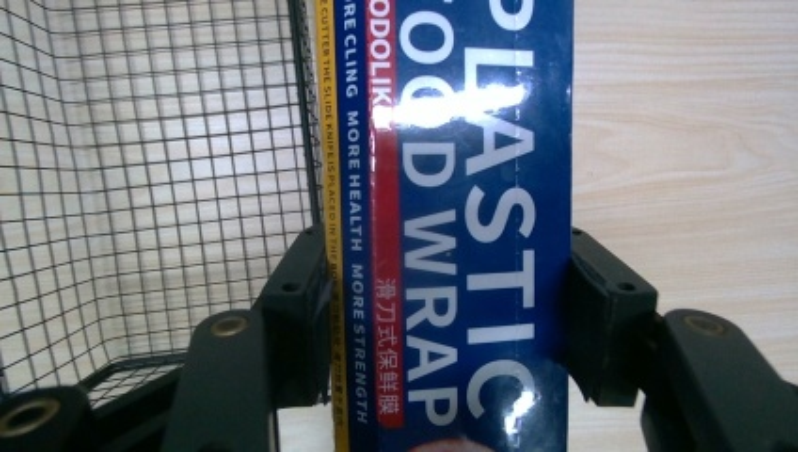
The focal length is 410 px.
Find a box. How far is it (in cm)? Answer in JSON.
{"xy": [445, 72], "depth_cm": 7.4}
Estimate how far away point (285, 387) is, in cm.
7.2
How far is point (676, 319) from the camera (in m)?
0.068
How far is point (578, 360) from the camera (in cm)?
7.9
